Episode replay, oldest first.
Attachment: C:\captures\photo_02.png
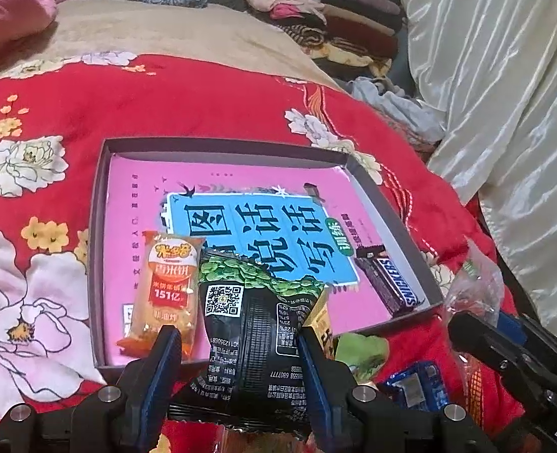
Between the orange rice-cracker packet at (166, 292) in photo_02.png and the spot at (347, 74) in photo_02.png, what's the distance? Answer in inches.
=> 68.7
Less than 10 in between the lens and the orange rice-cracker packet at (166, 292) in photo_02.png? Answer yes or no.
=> yes
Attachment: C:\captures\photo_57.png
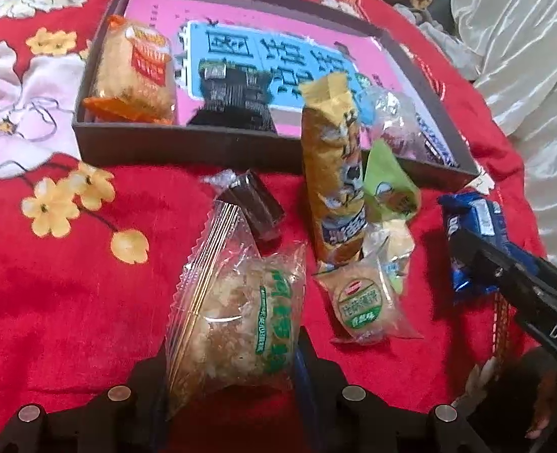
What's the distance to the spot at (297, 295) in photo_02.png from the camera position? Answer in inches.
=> 4.5
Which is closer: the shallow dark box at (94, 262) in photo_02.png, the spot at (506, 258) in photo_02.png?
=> shallow dark box at (94, 262) in photo_02.png
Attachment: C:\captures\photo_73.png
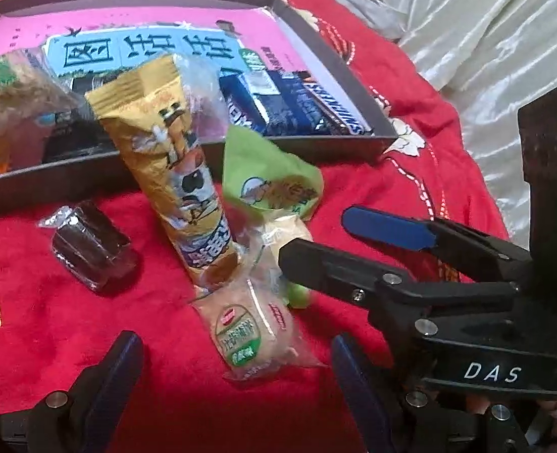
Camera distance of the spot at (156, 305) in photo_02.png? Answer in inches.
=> 7.1
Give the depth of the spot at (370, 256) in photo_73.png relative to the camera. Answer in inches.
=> 7.6
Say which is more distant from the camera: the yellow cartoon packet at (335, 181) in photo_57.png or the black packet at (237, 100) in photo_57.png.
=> black packet
